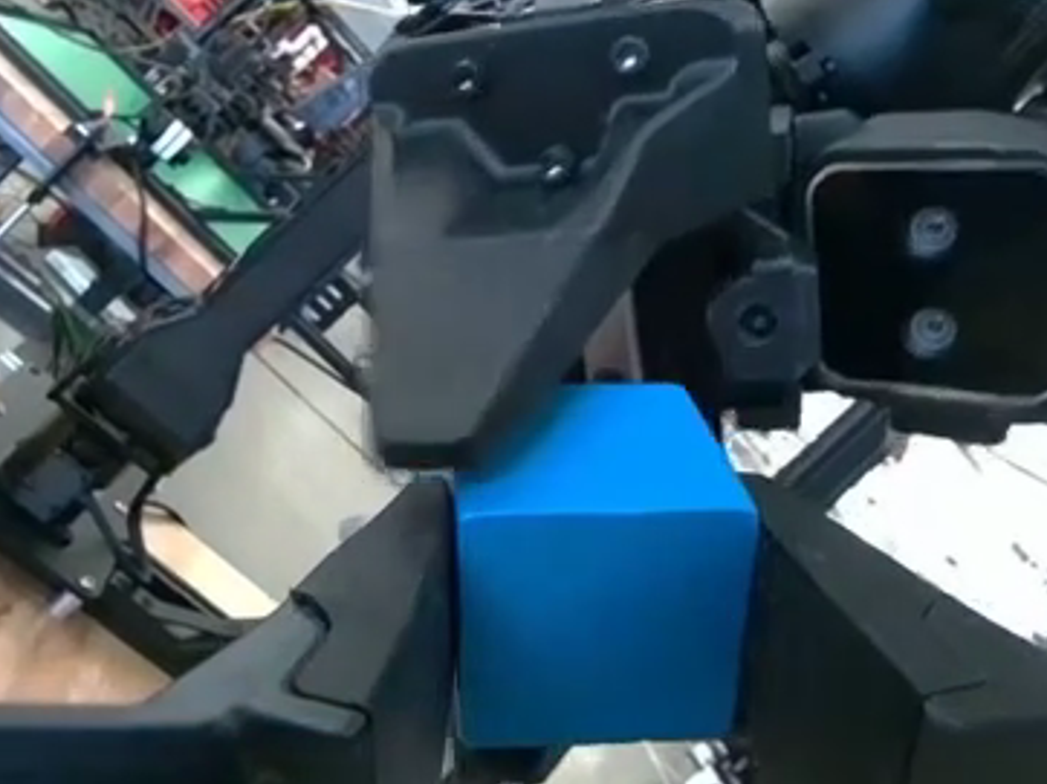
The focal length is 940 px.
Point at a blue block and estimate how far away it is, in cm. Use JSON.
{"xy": [605, 519], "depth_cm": 9.2}
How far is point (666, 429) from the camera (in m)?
0.107
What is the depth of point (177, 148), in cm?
183.1
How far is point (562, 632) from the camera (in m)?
0.095
